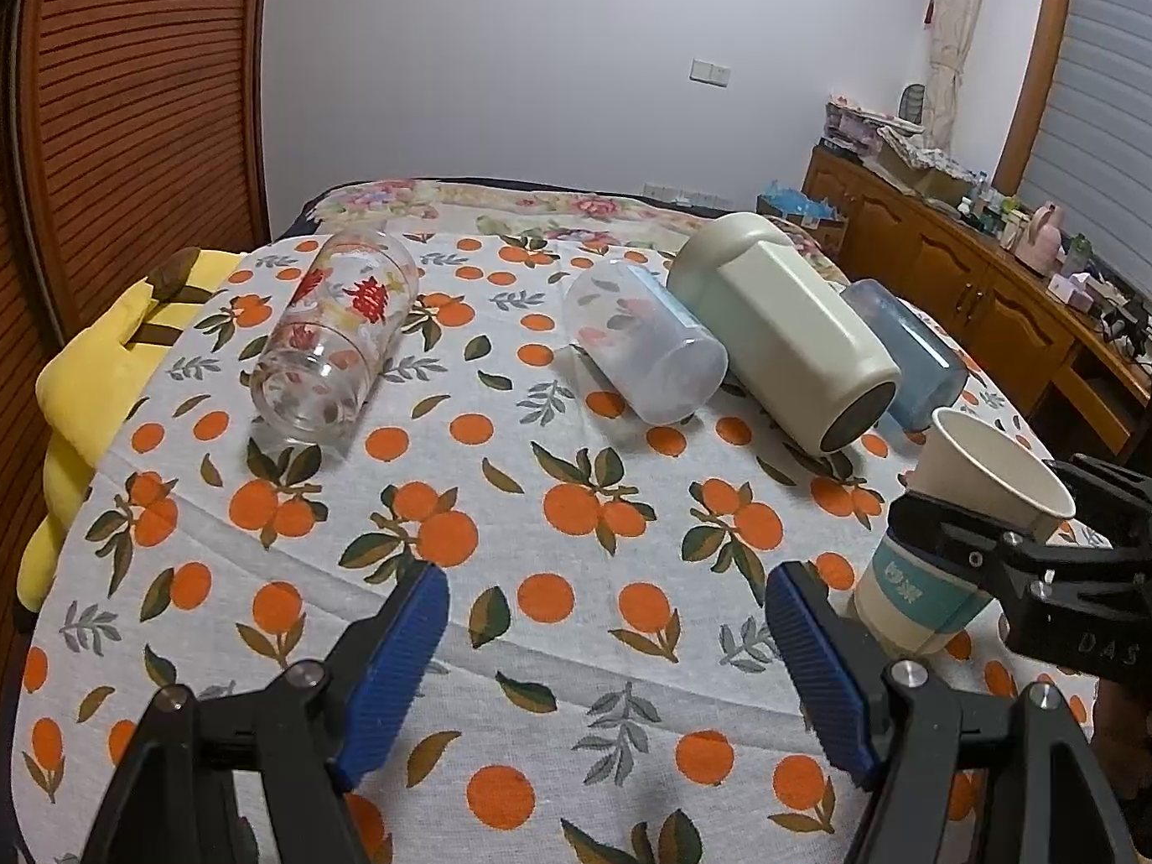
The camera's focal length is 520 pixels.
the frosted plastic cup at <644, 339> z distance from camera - 24.0 centimeters
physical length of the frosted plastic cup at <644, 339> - 9.4 centimeters
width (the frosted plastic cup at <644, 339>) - 5.2 centimeters
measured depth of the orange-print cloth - 13.7 centimeters
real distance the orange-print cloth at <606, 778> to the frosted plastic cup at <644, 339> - 18.6 centimeters
